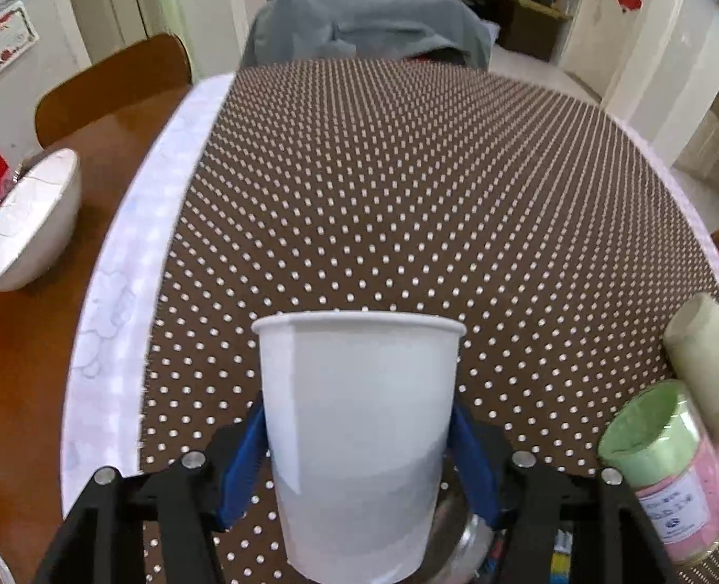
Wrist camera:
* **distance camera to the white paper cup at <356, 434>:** 3.0 inches
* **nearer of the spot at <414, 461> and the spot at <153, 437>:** the spot at <414, 461>
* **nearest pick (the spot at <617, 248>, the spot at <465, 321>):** the spot at <465, 321>
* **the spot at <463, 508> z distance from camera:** 5.1 inches
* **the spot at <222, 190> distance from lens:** 9.0 inches
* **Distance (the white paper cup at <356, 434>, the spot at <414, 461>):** 0.8 inches
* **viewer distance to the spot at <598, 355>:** 6.7 inches
